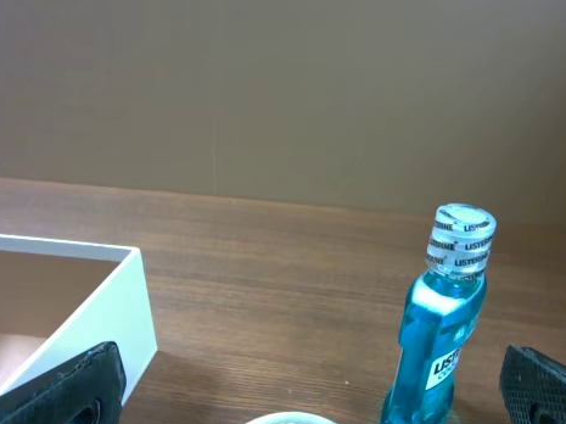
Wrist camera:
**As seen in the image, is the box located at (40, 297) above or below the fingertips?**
The box located at (40, 297) appears above the fingertips in the image.

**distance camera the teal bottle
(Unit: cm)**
Somewhere near 21.0 cm.

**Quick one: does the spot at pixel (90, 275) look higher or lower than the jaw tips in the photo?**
In the photo, the spot at pixel (90, 275) appears higher than the jaw tips.

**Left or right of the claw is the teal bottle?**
From what I can see, right.

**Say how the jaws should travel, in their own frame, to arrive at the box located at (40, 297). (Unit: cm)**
It's 23.4 cm left, 12.3 cm down and 19.3 cm forward in the gripper's frame.

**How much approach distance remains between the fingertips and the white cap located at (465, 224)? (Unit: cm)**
Roughly 10.9 cm.

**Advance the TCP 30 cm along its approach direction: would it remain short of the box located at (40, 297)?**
No

